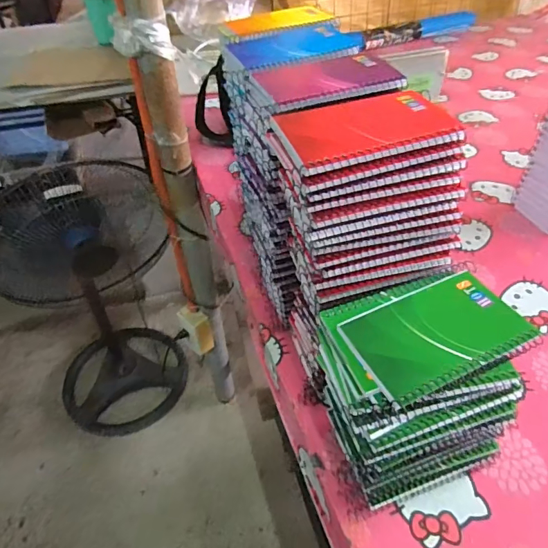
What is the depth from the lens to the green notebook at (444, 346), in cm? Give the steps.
Edge pixels: (352, 376), (501, 300)
Real size across the line of sight ≈ 13.1 cm
Size in the image = √((501 − 352)² + (376 − 300)²) = 167 px
Focal length ≈ 440 px
Distance = focal length × real size ÷ size in the image = 440 × 13.1 ÷ 167 = 34.5 cm
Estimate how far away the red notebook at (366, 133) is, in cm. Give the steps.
Edge pixels: (284, 150), (453, 116)
Real size across the line of sight ≈ 13.8 cm
Size in the image = √((453 − 284)² + (150 − 116)²) = 172 px
Distance = focal length × real size ÷ size in the image = 440 × 13.8 ÷ 172 = 35.3 cm
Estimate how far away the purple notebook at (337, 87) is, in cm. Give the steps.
Edge pixels: (251, 96), (396, 69)
Real size across the line of sight ≈ 14.2 cm
Size in the image = √((396 − 251)² + (96 − 69)²) = 147 px
Distance = focal length × real size ÷ size in the image = 440 × 14.2 ÷ 147 = 42.5 cm
